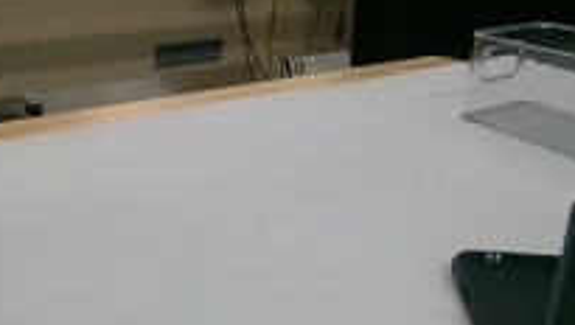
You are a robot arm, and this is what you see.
From the look of it, the surface at (x=354, y=275) is 31.3 cm from the camera.
From the viewpoint of this photo, the surface at (x=556, y=37) is 55.9 cm away.
From the look of it, the surface at (x=43, y=46) is 144.7 cm from the camera.
The camera sees the surface at (x=231, y=194) at a depth of 38.6 cm.
Between the surface at (x=542, y=211) and the surface at (x=517, y=130), the object deeper in the scene is the surface at (x=517, y=130).
